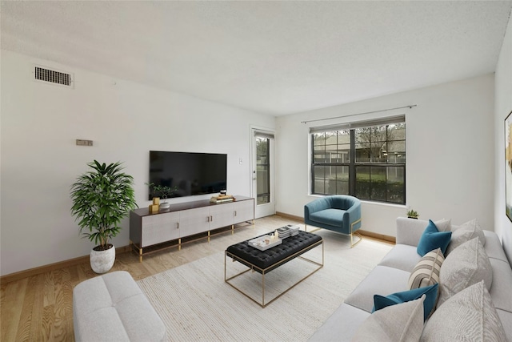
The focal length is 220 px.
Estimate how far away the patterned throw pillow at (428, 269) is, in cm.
140.4
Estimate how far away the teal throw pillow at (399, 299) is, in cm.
112.9
